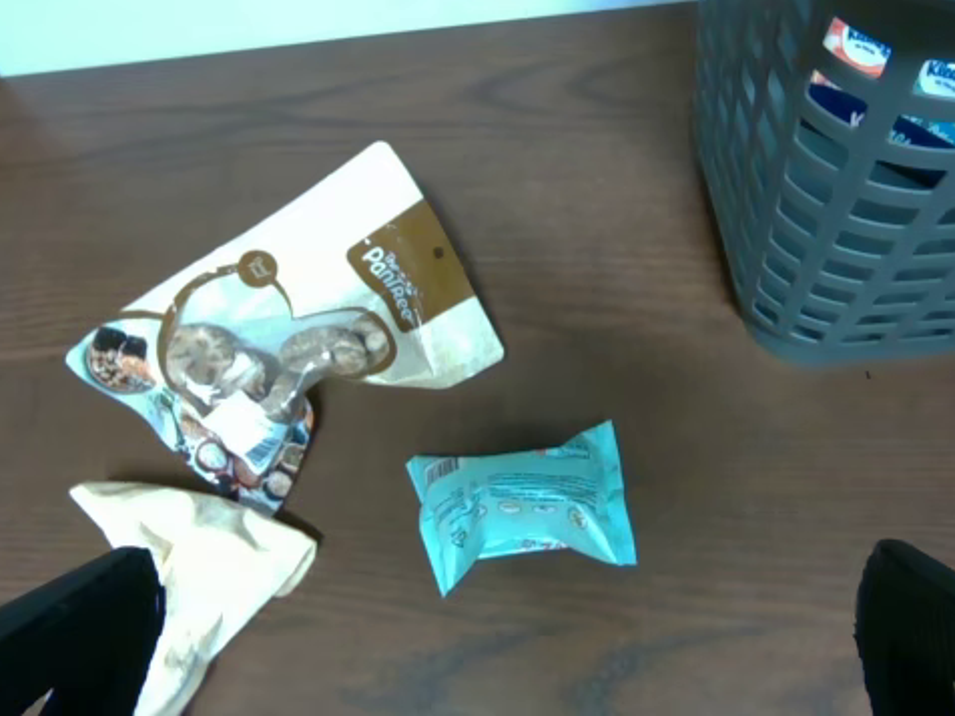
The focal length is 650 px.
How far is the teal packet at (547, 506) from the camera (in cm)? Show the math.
Actual span ≈ 11.4 cm
Opposite edges: (420, 530), (625, 492)
Apparent span = √((625 − 420)² + (530 − 492)²) = 208 px
Depth = focal length × actual span / apparent span = 650 × 11.4 / 208 = 35.6 cm
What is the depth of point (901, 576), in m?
0.09
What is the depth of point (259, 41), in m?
0.64
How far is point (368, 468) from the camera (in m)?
0.41
